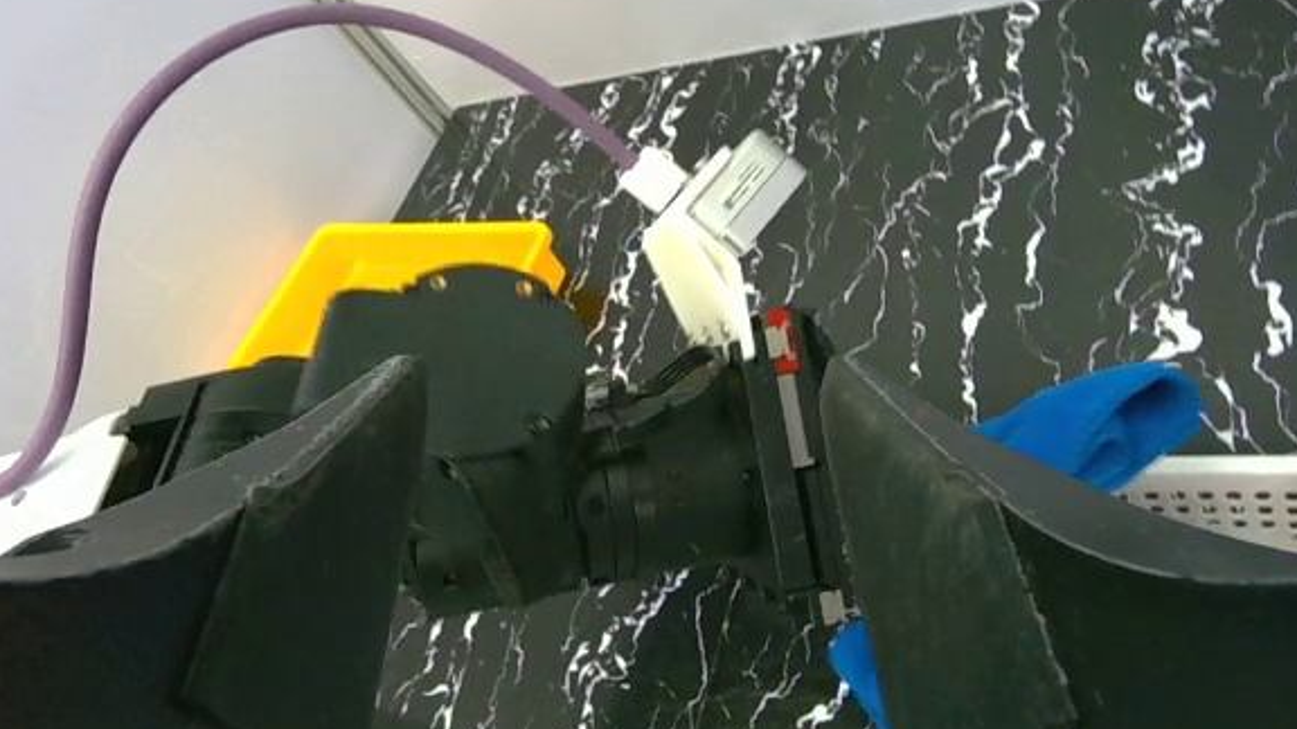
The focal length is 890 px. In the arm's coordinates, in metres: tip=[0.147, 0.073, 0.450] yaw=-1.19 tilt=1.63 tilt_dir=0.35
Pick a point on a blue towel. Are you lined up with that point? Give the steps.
Blue towel: at (1102, 424)
Where the gripper would land if lowered straight down: below the image
Offset right in the image ≈ 0.077 m
Offset up in the image ≈ 0.071 m
Image right, in the arm's axes = (cos(yaw), sin(yaw)) = (cos(-1.19), sin(-1.19)) = (0.372, -0.928)
Image up, in the arm's axes = (-sin(yaw), cos(yaw)) = (0.928, 0.372)
Move = offset right × image right + offset up × image up = 0.077 × (0.372, -0.928) + 0.071 × (0.928, 0.372) = (0.095, -0.045) m
New position = tip + move = (0.147, 0.073) + (0.095, -0.045) = (0.242, 0.028) m
Length of the move = √(0.095² + (-0.045)²) = 0.105 m
Lined up (within 0.02 m)? 0.105 ≥ 0.02, so no
